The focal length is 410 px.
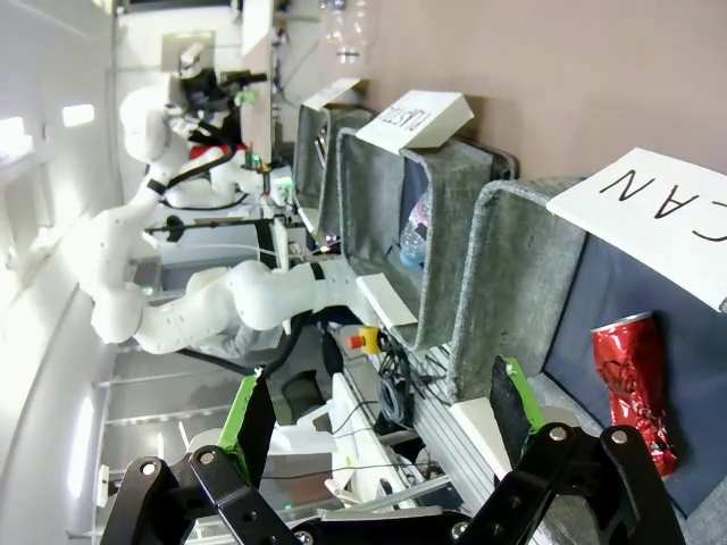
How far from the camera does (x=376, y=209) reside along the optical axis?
2.167 ft

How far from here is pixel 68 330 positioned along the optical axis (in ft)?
9.482

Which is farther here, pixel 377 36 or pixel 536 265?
pixel 377 36

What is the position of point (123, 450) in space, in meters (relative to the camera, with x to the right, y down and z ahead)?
(-2.036, 1.438, 2.890)

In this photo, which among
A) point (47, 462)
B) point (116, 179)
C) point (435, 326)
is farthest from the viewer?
point (116, 179)

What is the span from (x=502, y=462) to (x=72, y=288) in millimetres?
3813

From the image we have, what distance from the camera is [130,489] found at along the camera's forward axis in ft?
0.267

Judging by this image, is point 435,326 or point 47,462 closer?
point 435,326

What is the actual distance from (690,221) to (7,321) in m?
2.899

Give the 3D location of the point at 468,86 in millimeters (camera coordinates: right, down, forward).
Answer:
(123, -227, 439)

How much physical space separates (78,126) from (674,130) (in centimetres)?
469.7

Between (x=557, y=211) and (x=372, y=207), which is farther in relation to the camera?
(x=372, y=207)

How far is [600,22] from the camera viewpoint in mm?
252

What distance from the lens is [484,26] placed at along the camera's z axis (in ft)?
1.269

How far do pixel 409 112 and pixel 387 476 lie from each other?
2.828 ft

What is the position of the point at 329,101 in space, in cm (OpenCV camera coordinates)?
(-5.9, -31.0, 67.4)

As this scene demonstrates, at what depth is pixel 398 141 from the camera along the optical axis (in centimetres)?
41.7

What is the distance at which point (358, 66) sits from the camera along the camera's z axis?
729 mm

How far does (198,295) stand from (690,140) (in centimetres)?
91.1

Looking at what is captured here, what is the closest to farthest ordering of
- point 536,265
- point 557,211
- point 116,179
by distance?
point 557,211
point 536,265
point 116,179

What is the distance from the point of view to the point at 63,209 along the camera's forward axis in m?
2.949

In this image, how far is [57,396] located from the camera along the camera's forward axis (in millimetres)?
2447

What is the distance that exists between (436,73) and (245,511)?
1.775ft
